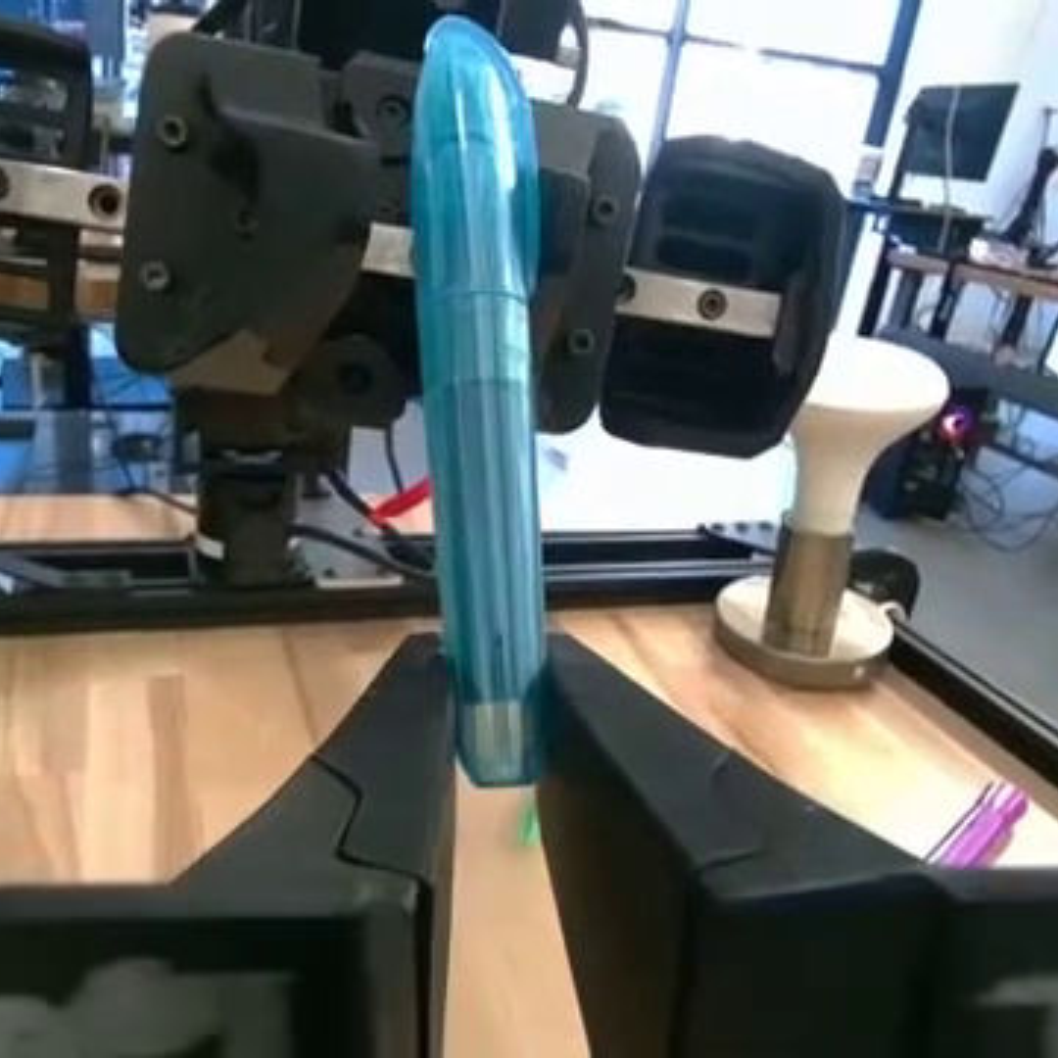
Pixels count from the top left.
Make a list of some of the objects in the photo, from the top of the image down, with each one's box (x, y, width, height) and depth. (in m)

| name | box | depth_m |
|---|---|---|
| black computer monitor | [902, 82, 118, 100] | 3.568 |
| black computer tower | [864, 385, 129, 135] | 3.116 |
| purple marker | [926, 782, 103, 85] | 0.398 |

